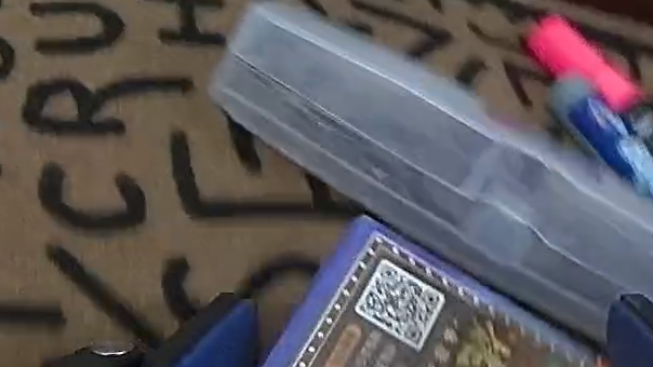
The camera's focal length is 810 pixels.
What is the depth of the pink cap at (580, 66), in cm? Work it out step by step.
True span ≈ 4.3 cm
Edges: (536, 25), (625, 109)
Span in the image = √((625 − 536)² + (109 − 25)²) = 122 px
Depth = focal length × true span / span in the image = 810 × 4.3 / 122 = 28.5 cm
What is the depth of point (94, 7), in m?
0.21
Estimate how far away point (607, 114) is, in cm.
25.0
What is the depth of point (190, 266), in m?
0.17
